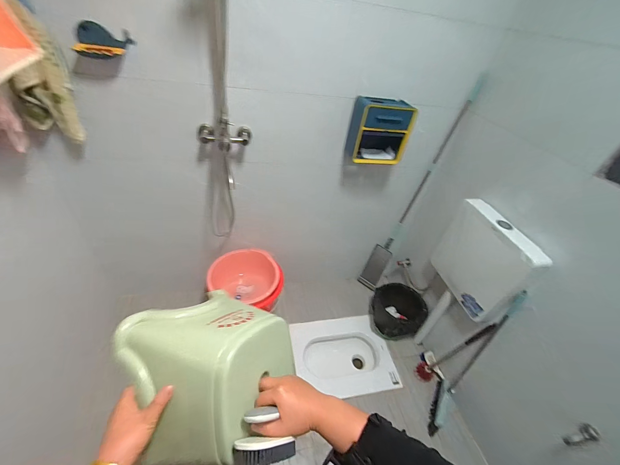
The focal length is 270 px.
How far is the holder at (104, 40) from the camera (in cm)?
81.5
